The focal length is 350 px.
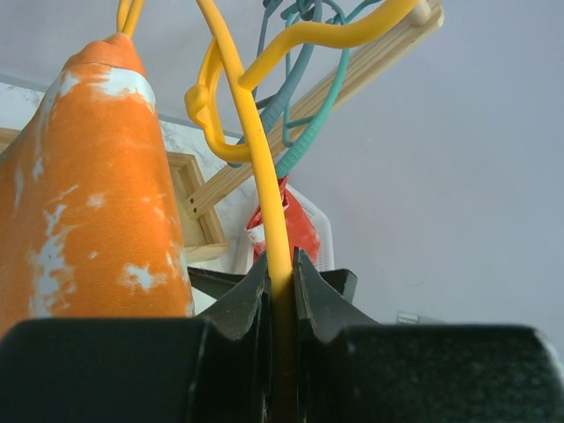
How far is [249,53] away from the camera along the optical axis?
81.3 cm

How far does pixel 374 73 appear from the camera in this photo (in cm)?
50.0

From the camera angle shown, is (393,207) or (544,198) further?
(393,207)

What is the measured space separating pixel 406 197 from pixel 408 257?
155 mm

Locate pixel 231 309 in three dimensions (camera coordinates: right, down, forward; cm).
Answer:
(-1.4, 2.4, 8.6)

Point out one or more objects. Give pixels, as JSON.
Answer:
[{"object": "thin yellow plastic hanger", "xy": [255, 149]}]

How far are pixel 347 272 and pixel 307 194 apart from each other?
86.7cm

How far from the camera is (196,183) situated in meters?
0.756

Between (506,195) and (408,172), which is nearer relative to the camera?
(506,195)

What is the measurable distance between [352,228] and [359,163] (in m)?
0.185

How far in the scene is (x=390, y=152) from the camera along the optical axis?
3.020 feet

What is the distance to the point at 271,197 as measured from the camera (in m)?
0.120

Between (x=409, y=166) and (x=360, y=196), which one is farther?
(x=360, y=196)

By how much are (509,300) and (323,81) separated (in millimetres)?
631

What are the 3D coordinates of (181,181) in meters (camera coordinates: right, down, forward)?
(-0.237, -0.070, 0.772)

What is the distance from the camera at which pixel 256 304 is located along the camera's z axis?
90 mm

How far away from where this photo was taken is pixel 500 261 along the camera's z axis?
30.41 inches

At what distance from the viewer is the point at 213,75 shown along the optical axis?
155 millimetres
